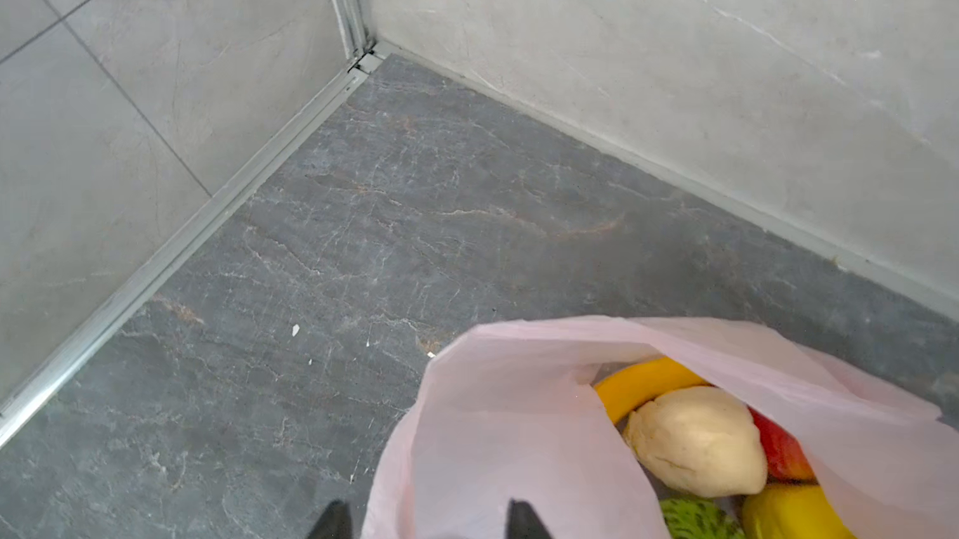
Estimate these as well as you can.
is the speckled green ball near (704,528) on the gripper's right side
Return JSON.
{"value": true}

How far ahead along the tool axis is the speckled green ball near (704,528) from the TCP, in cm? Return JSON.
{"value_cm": 10.4}

